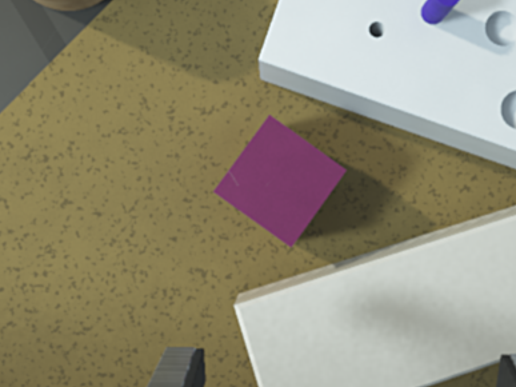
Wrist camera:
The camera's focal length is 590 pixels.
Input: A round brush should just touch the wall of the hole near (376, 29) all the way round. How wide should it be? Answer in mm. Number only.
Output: 6
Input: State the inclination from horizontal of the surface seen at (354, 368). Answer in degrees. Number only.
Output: 0
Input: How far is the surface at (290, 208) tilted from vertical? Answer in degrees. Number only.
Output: 90
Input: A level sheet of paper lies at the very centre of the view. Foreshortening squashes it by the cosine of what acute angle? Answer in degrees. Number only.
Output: 2
